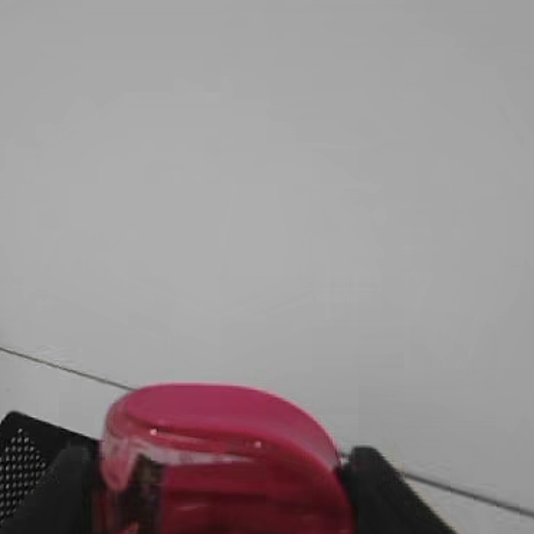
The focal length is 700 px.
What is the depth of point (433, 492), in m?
0.291
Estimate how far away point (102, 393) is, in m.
0.338
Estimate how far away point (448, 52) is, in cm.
49.4
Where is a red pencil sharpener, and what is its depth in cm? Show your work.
Pixel: (225, 507)
Edges: (97, 509), (350, 509)
Span in pixels = 350 - 97 = 253 px
Physical span: about 3.6 cm
Distance = focal length * physical span / span in pixels = 700 * 3.6 / 253 = 10.0 cm
